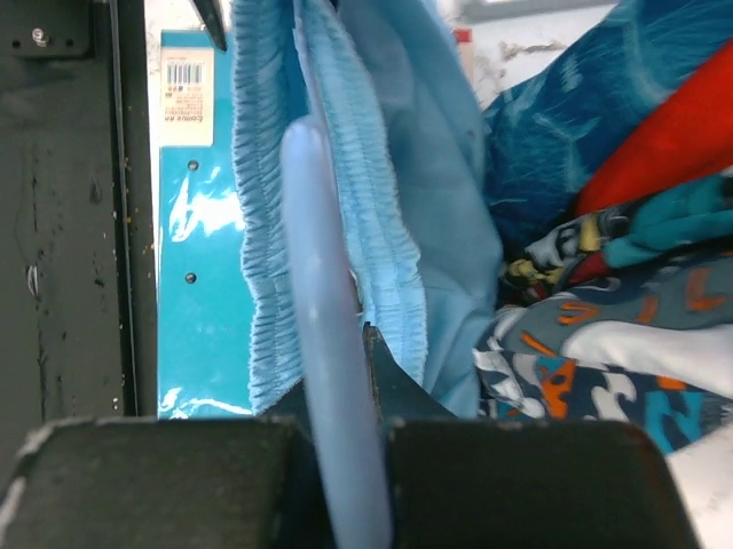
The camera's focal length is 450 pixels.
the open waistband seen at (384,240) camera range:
7.6 inches
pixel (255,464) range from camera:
1.3 inches
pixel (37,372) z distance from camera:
13.6 inches
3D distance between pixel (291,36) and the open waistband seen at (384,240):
3.6 inches
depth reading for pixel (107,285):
14.1 inches
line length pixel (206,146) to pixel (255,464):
13.8 inches
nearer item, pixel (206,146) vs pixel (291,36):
pixel (291,36)
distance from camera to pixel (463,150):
12.1 inches
